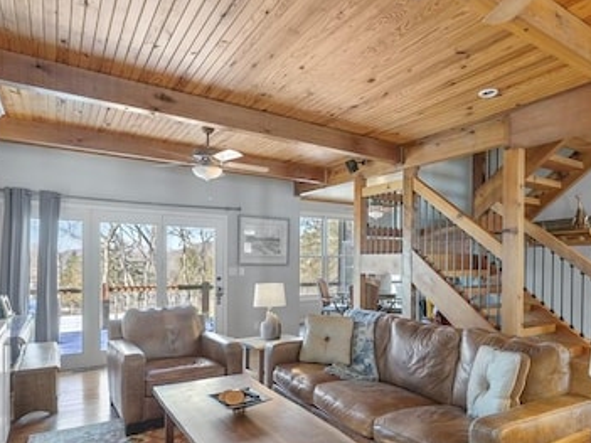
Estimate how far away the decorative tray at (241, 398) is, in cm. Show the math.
Edges: (218, 402), (266, 398)
Real size ~ 28.2 cm
Size in the image = sqrt((266 - 218)**2 + (402 - 398)**2) = 48 px
Focal length ~ 420 px
Distance from the camera = focal length * real size / size in the image = 420 * 28.2 / 48 = 246.8 cm
